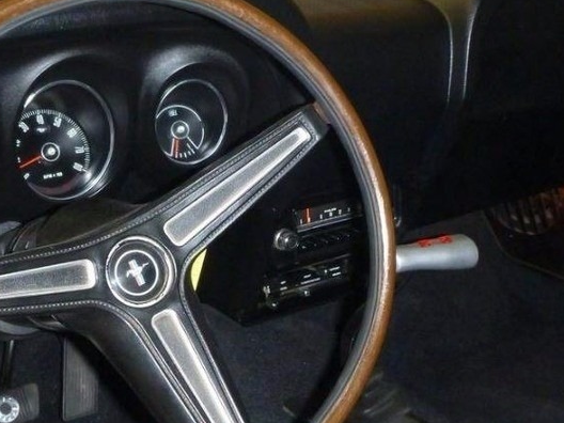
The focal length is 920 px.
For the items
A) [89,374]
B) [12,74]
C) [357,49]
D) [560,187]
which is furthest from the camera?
[560,187]

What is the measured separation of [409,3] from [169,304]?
807 millimetres

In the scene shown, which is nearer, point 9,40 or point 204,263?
point 9,40

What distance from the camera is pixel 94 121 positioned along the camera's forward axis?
128 cm

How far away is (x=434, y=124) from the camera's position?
1.66 m

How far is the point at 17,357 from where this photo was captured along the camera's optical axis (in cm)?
186

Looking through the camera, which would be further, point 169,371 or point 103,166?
point 103,166

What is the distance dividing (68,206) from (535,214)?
4.73 ft

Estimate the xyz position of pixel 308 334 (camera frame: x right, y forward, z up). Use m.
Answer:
(0.06, 2.04, -0.28)

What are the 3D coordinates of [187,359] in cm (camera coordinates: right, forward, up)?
(-11, 104, -17)

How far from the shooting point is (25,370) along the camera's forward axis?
6.08 ft

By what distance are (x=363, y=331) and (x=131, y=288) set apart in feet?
0.90

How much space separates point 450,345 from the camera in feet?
7.71

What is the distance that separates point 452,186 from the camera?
1860mm

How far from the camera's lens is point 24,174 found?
127cm

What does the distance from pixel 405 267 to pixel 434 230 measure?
1064 millimetres

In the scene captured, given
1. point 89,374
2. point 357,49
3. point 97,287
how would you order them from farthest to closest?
point 89,374 > point 357,49 > point 97,287

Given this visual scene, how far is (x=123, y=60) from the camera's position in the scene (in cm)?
125

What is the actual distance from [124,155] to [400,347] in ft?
3.84

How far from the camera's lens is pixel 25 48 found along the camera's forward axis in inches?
45.8

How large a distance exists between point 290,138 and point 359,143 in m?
0.08

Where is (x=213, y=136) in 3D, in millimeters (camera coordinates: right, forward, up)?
(-104, 1384, 112)

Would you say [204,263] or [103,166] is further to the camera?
[204,263]
